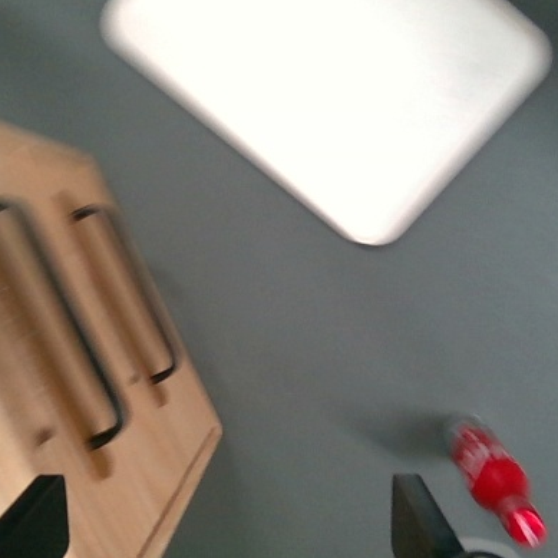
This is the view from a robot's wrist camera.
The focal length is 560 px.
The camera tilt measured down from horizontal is 83 deg.
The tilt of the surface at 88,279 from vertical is 1 deg.
